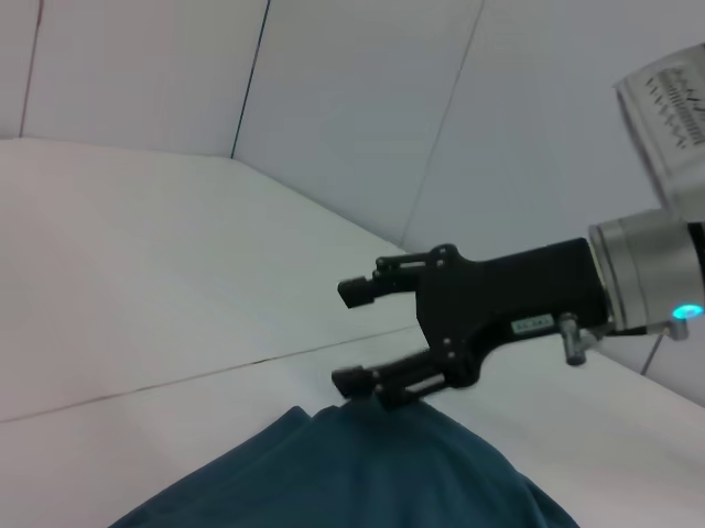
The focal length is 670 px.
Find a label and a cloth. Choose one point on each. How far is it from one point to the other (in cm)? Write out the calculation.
Label: at (530, 325), depth ≈ 40.2 cm
Cloth: at (356, 464), depth ≈ 45.4 cm
Difference in the image plane ≈ 14.3 cm
Depth difference = 45.4 - 40.2 = 5.2 cm
Total distance = √(difference in the image plane² + depth difference²) = √(14.3² + 5.2²) = 15.2 cm
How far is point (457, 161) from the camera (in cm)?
98.2
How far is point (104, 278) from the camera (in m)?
0.614
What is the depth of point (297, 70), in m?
1.148
